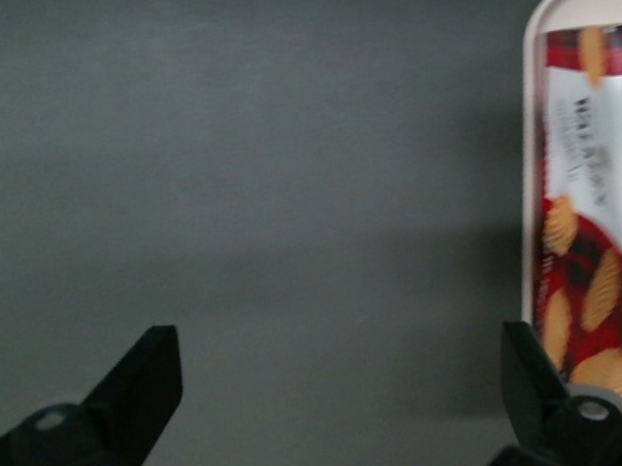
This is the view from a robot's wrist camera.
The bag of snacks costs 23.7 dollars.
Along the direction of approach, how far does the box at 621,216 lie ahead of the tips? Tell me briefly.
About 5 cm along the axis.

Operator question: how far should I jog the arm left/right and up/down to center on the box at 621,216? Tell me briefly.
The move is 11 cm right and 2 cm up.

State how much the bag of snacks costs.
23.7 dollars

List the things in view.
Two black gripper fingers, a grey surface, a pale tray and a red and white package.

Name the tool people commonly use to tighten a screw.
A screwdriver

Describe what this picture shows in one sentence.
Two black gripper fingers reach over a plain dark grey surface, with a red and white snack package in a pale tray at the right edge.

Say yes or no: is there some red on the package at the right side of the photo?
Yes, there is.

